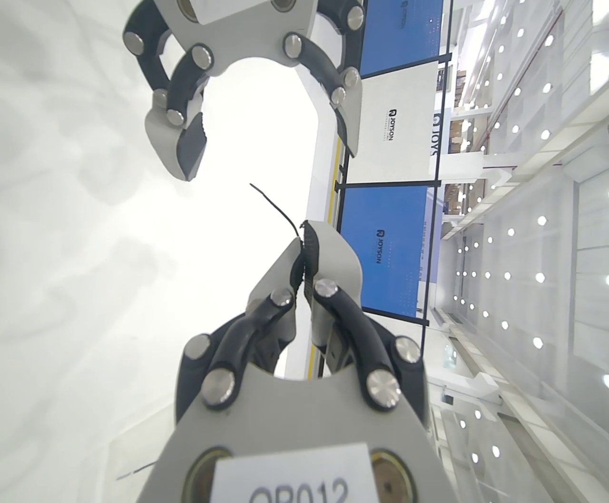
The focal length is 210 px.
Operator: Estimate depth: the surface at (512, 230).
A) 2.1 m B) 4.5 m C) 9.7 m D) 0.9 m
Robot: B)
Operator: How do the surface at (223, 165) and the surface at (142, 103) compare, which is closer to the camera?
A) the surface at (142, 103) B) the surface at (223, 165)
Robot: A)
Operator: Which is farther from the spot the photo was taken from, the surface at (553, 256) or the surface at (413, 182)?
A) the surface at (553, 256) B) the surface at (413, 182)
Robot: A)
Operator: Depth to the surface at (555, 84), please.
A) 3.2 m B) 1.7 m
Robot: A)
Operator: Distance between the surface at (553, 256) and the surface at (223, 165) please
A) 5.1 m B) 11.1 m
Robot: A)
